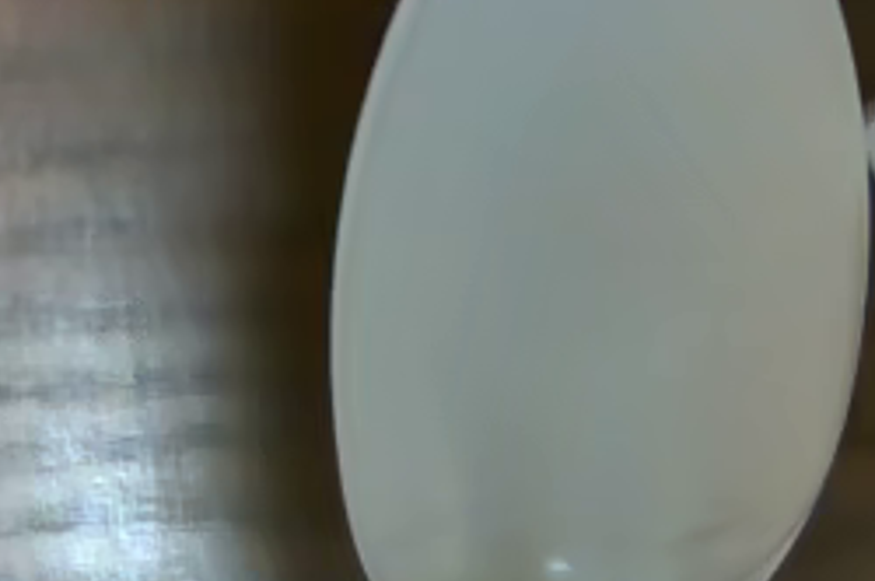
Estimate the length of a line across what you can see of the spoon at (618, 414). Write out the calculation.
Physical size ≈ 3.6 cm
Edge pixels: (332, 388), (837, 434)
Apparent size = √((837 − 332)² + (434 − 388)²) = 507 px
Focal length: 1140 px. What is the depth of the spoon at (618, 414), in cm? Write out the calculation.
Distance = focal length × physical size ÷ apparent size = 1140 × 3.6 ÷ 507 = 8.1 cm
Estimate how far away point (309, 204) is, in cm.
7.6
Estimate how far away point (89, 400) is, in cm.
8.1
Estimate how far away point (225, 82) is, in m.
0.072
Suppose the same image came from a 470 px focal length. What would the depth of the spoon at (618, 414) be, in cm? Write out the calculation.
Distance = focal length × physical size ÷ apparent size = 470 × 3.6 ÷ 507 = 3.3 cm
